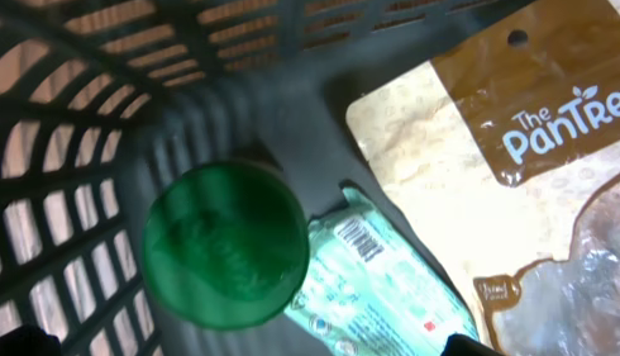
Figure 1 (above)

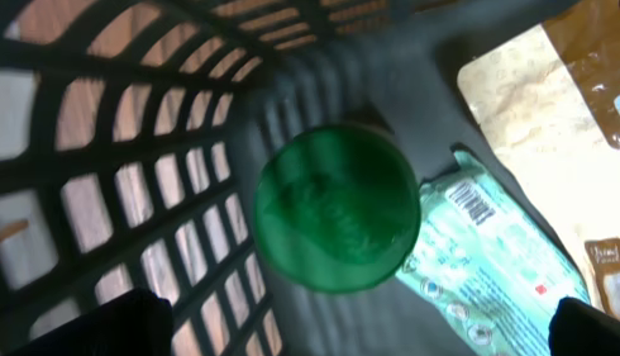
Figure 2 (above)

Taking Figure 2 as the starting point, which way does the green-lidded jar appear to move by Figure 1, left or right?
left
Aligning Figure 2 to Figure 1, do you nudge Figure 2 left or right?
left
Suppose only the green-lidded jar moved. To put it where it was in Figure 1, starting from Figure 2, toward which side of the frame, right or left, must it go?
left
